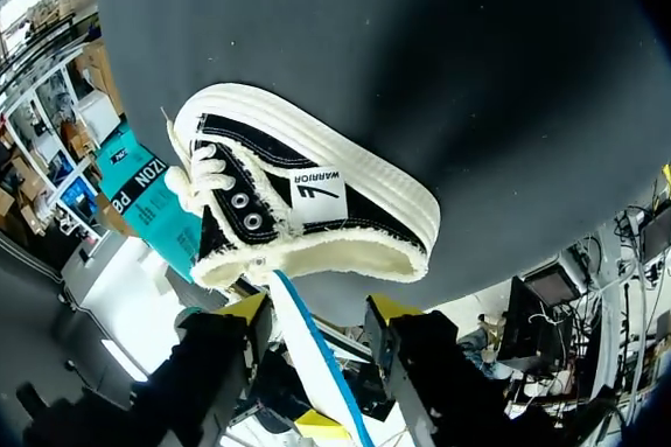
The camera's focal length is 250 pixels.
**The fleece-lined white shoe — how wide is it in reality? A rough figure will do. Write numbers in words.**
Five inches

**What's the z-distance of the fleece-lined white shoe from the camera? A rough figure will do. Write numbers in words.**
Six inches

**How far off is the white label at (316, 188) from whoever took this picture? A rough figure will do. Write numbers in words.**
Six inches

**Can you measure the fleece-lined white shoe at (288, 197) to the sole at (252, 106)? A rough figure will do. Write numbers in words.**
Three inches

**is the white label at (316, 188) over 3 inches wide**
No

